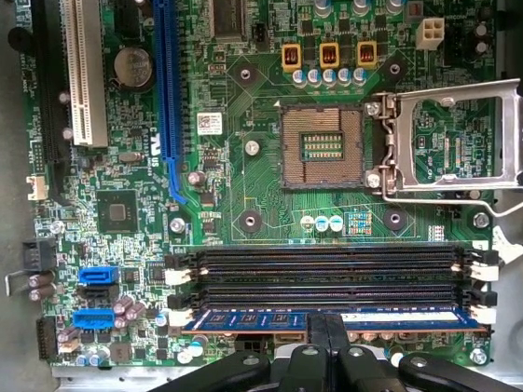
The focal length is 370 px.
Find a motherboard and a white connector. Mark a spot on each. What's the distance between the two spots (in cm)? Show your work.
Motherboard: at (210, 141), depth ~ 19.2 cm
White connector: at (89, 21), depth ~ 17.8 cm
Gap in the image plane ~ 7.9 cm
Depth gap = 19.2 - 17.8 = 1.4 cm
Straight-line distance = sqrt(gap in the image plane**2 + depth gap**2) = sqrt(7.9**2 + 1.4**2) = 8.0 cm
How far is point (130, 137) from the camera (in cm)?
19.4
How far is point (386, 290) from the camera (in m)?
0.188
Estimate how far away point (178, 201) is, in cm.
19.5
